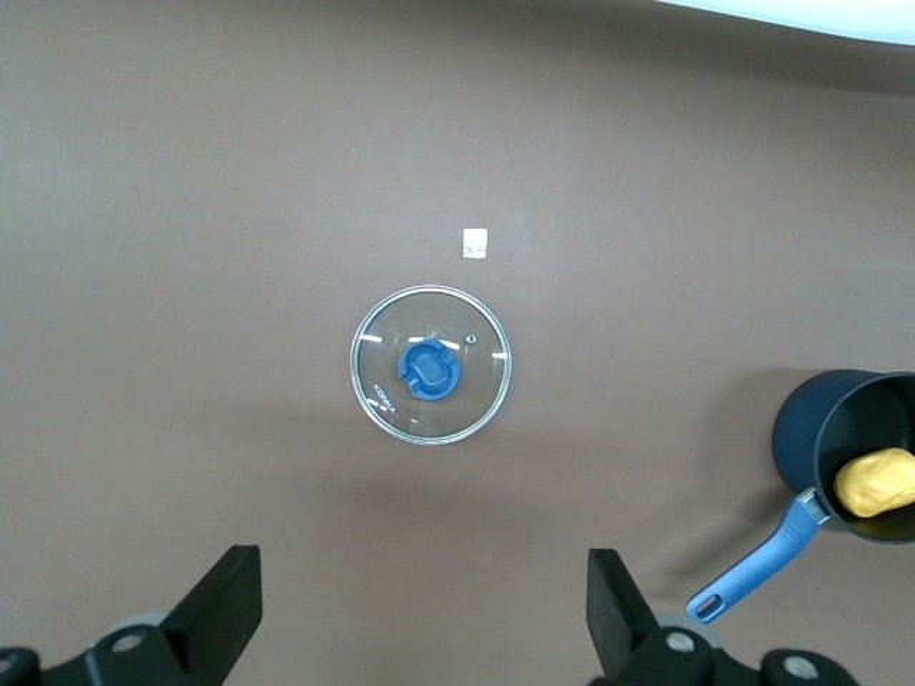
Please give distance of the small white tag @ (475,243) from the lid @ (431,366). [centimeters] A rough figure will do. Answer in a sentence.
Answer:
In the real scene, the small white tag @ (475,243) and the lid @ (431,366) are separated by 14 cm, point to point.
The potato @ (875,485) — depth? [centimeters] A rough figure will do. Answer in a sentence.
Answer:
The depth of the potato @ (875,485) is 56 cm.
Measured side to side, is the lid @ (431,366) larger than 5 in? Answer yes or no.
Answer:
yes
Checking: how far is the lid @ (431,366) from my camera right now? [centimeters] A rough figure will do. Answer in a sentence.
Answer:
In camera coordinates, the lid @ (431,366) has a depth of 55 cm.
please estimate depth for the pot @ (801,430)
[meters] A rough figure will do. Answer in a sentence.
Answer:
The distance from the camera to the pot @ (801,430) is 0.56 m.
